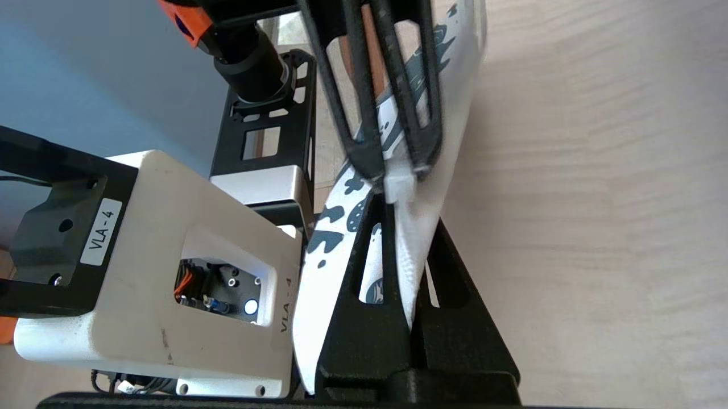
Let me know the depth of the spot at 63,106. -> Estimated at 32.4 in.
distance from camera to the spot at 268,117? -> The spot at 268,117 sits about 22.4 in away.
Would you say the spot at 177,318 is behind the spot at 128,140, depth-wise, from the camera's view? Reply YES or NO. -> NO
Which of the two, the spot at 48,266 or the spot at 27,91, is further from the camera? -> The spot at 27,91 is deeper.
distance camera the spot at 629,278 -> I'd estimate 7.2 in.
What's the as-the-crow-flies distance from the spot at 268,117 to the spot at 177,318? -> Approximately 15.1 in.
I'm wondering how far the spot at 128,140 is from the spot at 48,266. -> Just about 35.0 in.
